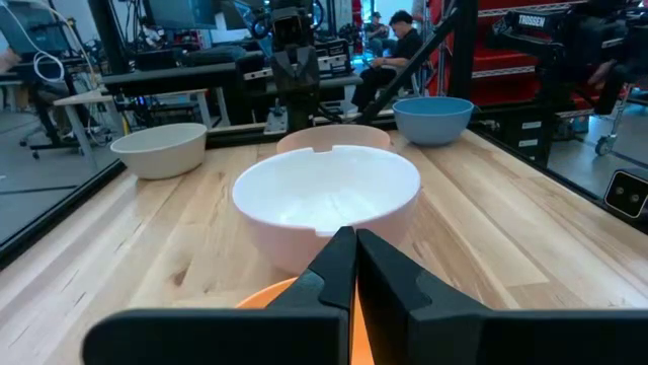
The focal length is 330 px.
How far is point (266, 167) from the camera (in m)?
0.372
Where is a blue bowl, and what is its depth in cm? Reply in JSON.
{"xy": [432, 118], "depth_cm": 58.3}
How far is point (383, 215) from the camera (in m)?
0.248
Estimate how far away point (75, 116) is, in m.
2.551
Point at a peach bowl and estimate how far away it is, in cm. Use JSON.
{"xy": [322, 137], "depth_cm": 59.2}
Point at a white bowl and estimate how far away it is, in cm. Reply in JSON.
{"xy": [160, 151], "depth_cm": 55.8}
